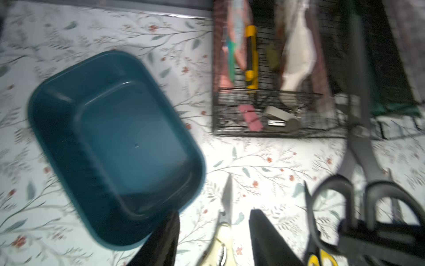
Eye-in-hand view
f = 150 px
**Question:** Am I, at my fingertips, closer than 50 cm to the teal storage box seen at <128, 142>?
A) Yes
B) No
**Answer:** A) Yes

